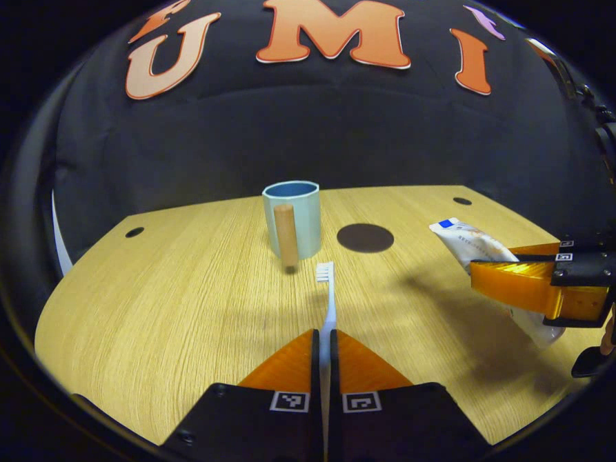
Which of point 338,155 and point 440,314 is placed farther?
point 338,155

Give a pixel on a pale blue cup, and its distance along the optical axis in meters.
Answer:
(301,217), 0.304 meters

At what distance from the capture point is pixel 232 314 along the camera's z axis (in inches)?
9.88

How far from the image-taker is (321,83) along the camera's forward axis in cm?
41.0

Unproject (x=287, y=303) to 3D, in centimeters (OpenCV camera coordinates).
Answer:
(-2.7, 10.4, 26.6)

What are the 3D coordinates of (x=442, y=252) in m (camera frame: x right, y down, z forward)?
(0.232, 0.040, 0.330)

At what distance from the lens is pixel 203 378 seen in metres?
0.17

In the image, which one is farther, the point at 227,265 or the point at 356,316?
the point at 227,265

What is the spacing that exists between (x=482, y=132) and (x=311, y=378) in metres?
0.81

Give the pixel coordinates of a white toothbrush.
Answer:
(330, 317)

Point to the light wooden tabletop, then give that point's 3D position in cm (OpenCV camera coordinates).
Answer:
[188, 307], at (-16.9, 12.0, 25.9)

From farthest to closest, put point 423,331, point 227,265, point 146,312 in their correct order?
point 227,265 > point 146,312 > point 423,331

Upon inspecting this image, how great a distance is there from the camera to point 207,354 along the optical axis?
19.4 cm

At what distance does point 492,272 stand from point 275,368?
17.6cm

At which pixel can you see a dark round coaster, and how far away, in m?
(365, 237), 0.386 m

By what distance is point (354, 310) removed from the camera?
0.808 feet

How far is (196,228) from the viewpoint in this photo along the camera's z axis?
46.6 cm

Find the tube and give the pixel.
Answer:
(472, 243)

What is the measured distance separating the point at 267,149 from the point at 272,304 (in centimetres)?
42.4

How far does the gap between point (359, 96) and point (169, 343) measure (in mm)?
653

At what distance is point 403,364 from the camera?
0.563 feet

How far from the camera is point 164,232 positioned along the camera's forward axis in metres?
0.46
